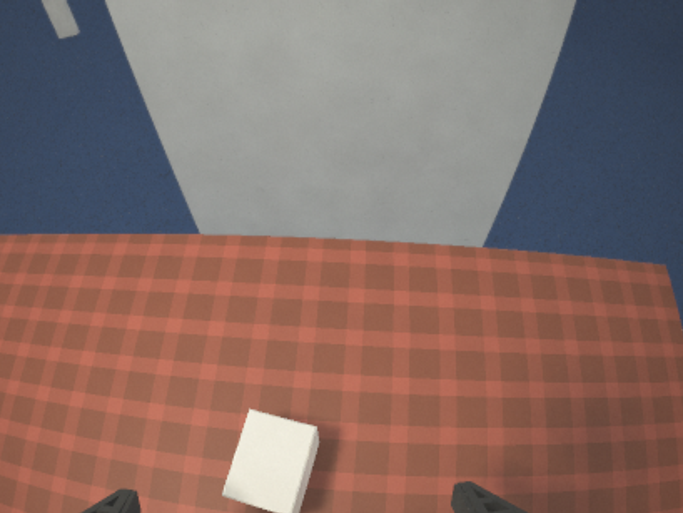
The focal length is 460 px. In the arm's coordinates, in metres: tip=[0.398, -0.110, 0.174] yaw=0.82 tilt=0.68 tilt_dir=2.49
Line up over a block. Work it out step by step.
Block: at (273, 463)
Going straight down, the gripper lands at: (311, 510)
Gap right in the picture ≈ -0.015 m
Gap up in the picture ≈ 0.022 m
Picture right, in the arm's axes = (cos(yaw), sin(yaw)) = (cos(0.82), sin(0.82)) = (0.682, 0.731)
Picture up, in the arm's axes = (-sin(yaw), cos(yaw)) = (-0.731, 0.682)
Move = gap right × picture right + gap up × picture up = -0.015 × (0.682, 0.731) + 0.022 × (-0.731, 0.682) = (-0.026, 0.004) m
New position = tip + move = (0.398, -0.110) + (-0.026, 0.004) = (0.372, -0.106) m
Length of the move = √((-0.026)² + 0.004²) = 0.026 m
Already lined up (within 0.02 m)? 0.026 ≥ 0.02, so no
